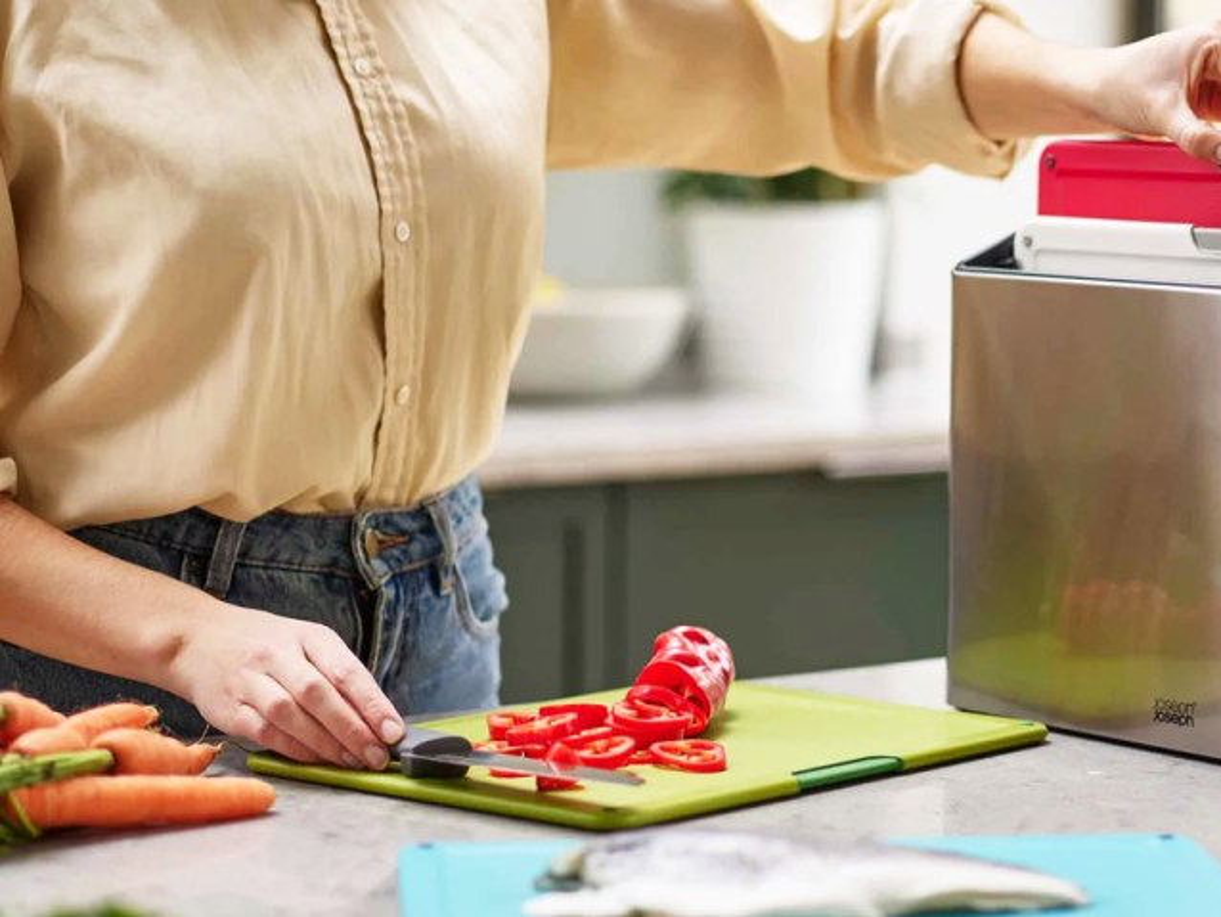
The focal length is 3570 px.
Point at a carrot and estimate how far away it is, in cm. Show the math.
Location: (154, 753)
Opposite edges: (92, 743), (211, 760)
Size in the image = √((211 − 92)² + (760 − 743)²) = 120 px
Real size ≈ 4.9 cm
Depth = focal length × real size / size in the image = 3570 × 4.9 / 120 = 145.8 cm
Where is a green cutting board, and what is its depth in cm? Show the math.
Location: (754, 760)
Opposite edges: (249, 766), (1042, 726)
Size in the image = √((1042 − 249)² + (766 − 726)²) = 794 px
Real size ≈ 34.5 cm
Depth = focal length × real size / size in the image = 3570 × 34.5 / 794 = 155.1 cm
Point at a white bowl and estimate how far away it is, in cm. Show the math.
Location: (599, 341)
Opposite edges: (510, 376), (689, 309)
Size in the image = √((689 − 510)² + (376 − 309)²) = 191 px
Real size ≈ 16.0 cm
Depth = focal length × real size / size in the image = 3570 × 16.0 / 191 = 299.1 cm
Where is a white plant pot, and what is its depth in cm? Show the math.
Location: (787, 295)
Opposite edges: (739, 207), (843, 397)
Size in the image = √((843 − 739)² + (397 − 207)²) = 217 px
Real size ≈ 18.8 cm
Depth = focal length × real size / size in the image = 3570 × 18.8 / 217 = 309.3 cm
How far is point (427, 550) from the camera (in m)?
1.771
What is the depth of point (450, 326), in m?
1.737
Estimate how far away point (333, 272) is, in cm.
167.8
